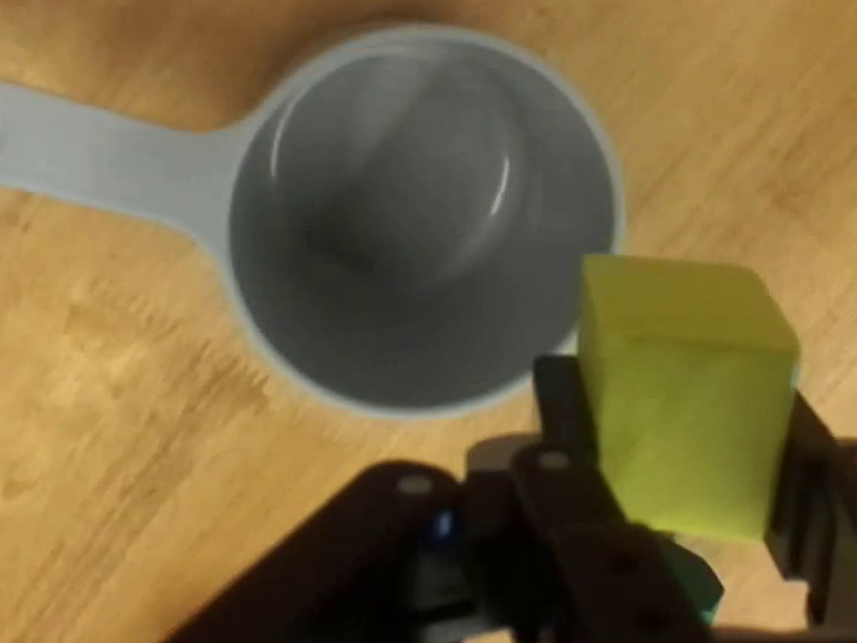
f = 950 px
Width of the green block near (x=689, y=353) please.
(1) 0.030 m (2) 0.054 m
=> 1
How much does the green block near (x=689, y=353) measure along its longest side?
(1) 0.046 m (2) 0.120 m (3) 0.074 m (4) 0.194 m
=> 1
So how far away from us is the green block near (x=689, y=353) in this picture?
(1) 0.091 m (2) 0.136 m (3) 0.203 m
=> 2
